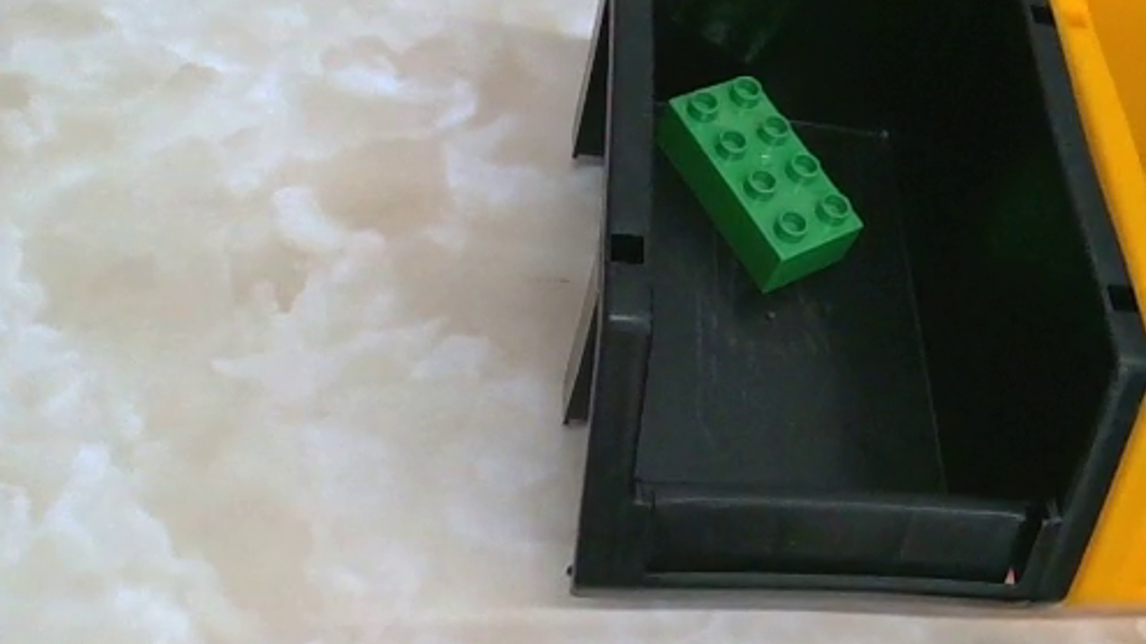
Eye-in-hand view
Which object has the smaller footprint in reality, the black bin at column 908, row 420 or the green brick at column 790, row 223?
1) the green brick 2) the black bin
1
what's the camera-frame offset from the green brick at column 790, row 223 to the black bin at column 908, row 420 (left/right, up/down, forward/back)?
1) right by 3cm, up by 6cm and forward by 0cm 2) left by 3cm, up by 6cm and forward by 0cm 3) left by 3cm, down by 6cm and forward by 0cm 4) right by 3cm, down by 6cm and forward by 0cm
4
